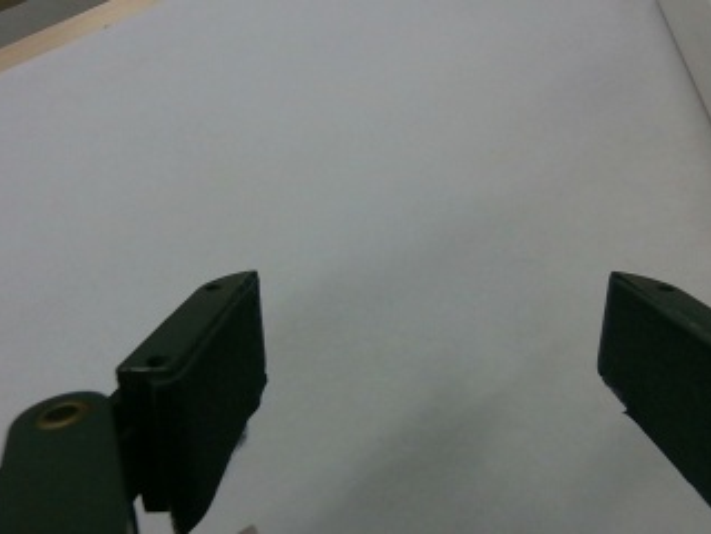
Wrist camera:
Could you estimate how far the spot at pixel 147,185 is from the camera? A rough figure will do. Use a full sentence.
The estimated depth of the spot at pixel 147,185 from the camera is 9 inches.
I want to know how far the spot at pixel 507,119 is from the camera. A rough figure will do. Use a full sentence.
From where the picture was taken, the spot at pixel 507,119 is about 8 inches away.
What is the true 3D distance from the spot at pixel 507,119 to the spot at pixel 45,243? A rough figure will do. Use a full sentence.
The distance of the spot at pixel 507,119 from the spot at pixel 45,243 is about 8 inches.
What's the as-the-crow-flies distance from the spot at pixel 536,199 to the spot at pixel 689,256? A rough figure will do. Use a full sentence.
Between the spot at pixel 536,199 and the spot at pixel 689,256, the distance is 2 inches.
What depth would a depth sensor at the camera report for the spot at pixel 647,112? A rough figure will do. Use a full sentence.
Along the camera's viewing axis, the spot at pixel 647,112 is 7 inches out.
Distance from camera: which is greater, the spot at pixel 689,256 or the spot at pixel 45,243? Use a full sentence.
Looking at the spot at pixel 689,256 and the spot at pixel 45,243, the one further back is the spot at pixel 45,243.
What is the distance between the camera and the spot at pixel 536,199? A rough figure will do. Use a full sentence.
Seen from the camera, the spot at pixel 536,199 lies at a depth of 7 inches.
